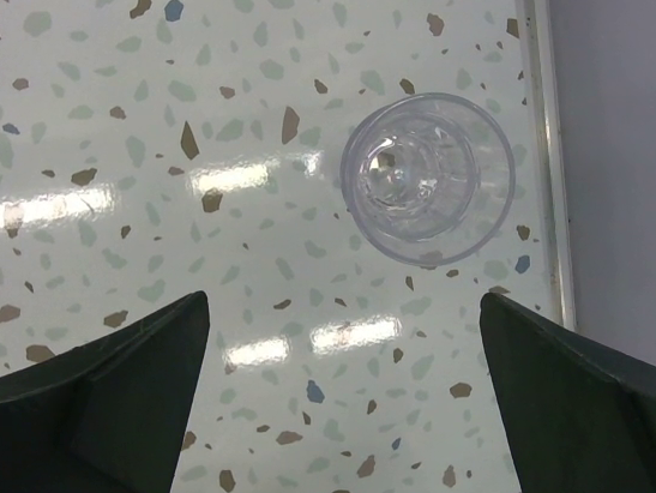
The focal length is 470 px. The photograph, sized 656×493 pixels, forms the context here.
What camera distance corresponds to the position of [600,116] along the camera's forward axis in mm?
360

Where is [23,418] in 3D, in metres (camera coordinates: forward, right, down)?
(0.067, -0.042, 0.024)

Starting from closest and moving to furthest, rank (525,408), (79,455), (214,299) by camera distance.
1. (79,455)
2. (525,408)
3. (214,299)

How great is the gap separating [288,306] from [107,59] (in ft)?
0.724

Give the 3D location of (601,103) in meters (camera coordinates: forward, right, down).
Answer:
(0.356, 0.213, -0.111)

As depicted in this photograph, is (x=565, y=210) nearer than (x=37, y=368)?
No

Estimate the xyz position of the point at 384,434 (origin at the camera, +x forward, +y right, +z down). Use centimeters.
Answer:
(39.5, 4.8, 15.9)

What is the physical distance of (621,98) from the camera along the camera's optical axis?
0.335m

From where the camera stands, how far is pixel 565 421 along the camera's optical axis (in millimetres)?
90

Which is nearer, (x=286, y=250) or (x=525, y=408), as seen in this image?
(x=525, y=408)

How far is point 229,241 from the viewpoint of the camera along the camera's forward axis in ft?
1.186

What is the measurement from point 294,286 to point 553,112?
25.6cm

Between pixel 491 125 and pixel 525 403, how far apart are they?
300 millimetres

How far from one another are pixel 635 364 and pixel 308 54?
1.036 ft

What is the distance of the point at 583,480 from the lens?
83 millimetres

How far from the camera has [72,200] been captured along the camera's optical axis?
348 mm

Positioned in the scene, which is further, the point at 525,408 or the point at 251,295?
the point at 251,295

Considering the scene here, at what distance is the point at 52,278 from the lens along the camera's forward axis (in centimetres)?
35.4

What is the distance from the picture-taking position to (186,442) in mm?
381

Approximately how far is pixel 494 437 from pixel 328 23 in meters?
0.366

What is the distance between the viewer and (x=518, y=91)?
0.364 meters

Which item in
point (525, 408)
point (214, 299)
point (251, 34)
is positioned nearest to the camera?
point (525, 408)

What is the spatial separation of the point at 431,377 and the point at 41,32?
0.387 meters
